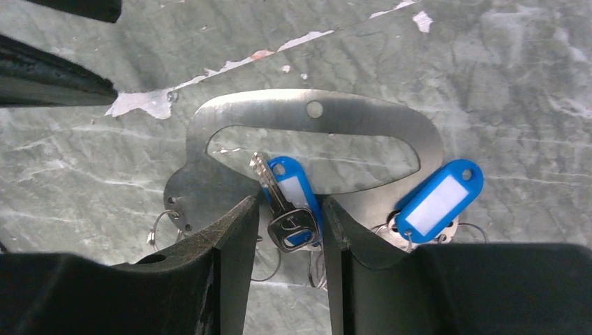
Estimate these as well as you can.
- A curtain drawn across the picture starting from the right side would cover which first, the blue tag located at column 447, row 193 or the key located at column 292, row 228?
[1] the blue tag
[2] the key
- 1
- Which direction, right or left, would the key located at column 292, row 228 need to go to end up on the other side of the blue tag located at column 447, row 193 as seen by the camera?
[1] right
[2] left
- 1
